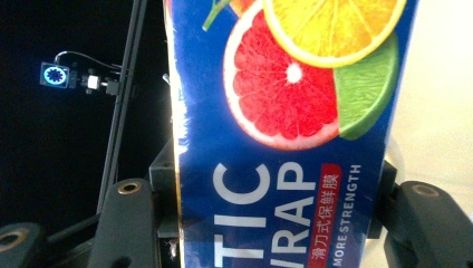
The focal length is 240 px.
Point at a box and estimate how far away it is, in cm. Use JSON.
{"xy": [286, 68], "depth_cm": 6.0}
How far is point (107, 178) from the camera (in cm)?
85.8
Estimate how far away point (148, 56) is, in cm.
82.9
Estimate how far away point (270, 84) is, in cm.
6.1
